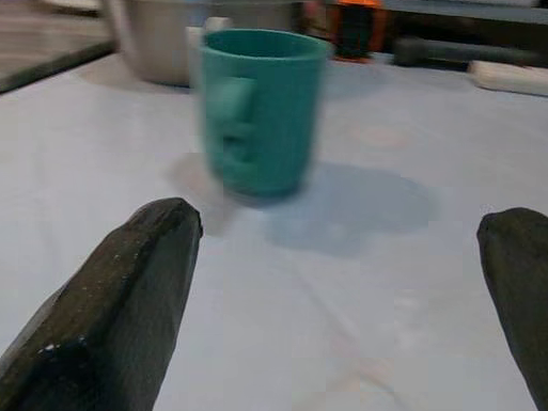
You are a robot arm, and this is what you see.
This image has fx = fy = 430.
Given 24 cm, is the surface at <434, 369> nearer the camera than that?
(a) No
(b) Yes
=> b
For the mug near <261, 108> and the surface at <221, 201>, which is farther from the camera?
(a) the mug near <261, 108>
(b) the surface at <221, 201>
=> b
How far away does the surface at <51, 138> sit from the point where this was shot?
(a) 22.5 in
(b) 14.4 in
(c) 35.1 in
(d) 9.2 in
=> b
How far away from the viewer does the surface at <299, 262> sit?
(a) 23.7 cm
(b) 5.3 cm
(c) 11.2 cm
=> a
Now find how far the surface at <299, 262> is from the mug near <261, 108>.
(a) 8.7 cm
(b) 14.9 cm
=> a
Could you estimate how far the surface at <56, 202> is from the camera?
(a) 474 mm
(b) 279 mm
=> b
